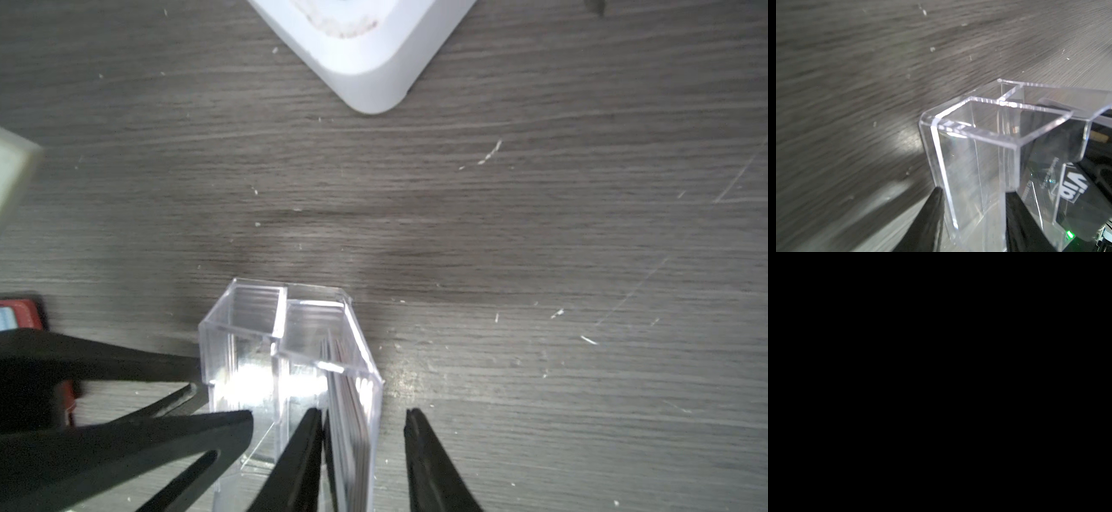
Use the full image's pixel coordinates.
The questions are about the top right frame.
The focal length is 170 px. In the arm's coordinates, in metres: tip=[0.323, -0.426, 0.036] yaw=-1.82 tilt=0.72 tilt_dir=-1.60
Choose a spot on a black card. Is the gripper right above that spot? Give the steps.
Black card: at (1073, 188)
Going straight down, the gripper lands at: (950, 182)
Offset right in the image ~ 0.047 m
Offset up in the image ~ 0.006 m, ignoring height (the point only appears below the landing spot because of the viewpoint)
Image right, in the arm's axes = (cos(yaw), sin(yaw)) = (cos(-1.82), sin(-1.82)) = (-0.247, -0.969)
Image up, in the arm's axes = (-sin(yaw), cos(yaw)) = (0.969, -0.247)
Move = offset right * image right + offset up * image up = 0.047 * (-0.247, -0.969) + 0.006 * (0.969, -0.247) = (-0.006, -0.047) m
Goal = tip + move = (0.323, -0.426) + (-0.006, -0.047) = (0.317, -0.473) m
Distance to move = sqrt((-0.006)**2 + (-0.047)**2) = 0.047 m
Lined up (within 0.02 m)? 0.047 >= 0.02, so no
